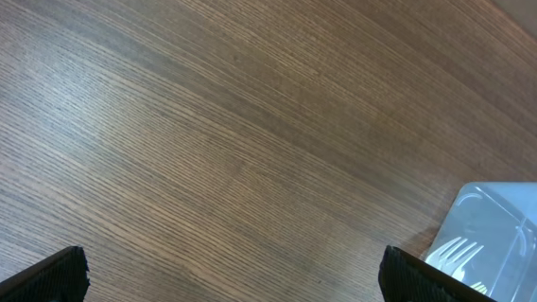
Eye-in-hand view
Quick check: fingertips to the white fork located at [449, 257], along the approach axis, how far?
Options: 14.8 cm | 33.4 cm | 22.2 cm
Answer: 14.8 cm
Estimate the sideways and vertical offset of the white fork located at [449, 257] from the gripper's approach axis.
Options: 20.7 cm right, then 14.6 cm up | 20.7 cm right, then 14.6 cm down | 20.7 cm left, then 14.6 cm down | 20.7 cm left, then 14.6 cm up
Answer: 20.7 cm right, then 14.6 cm down
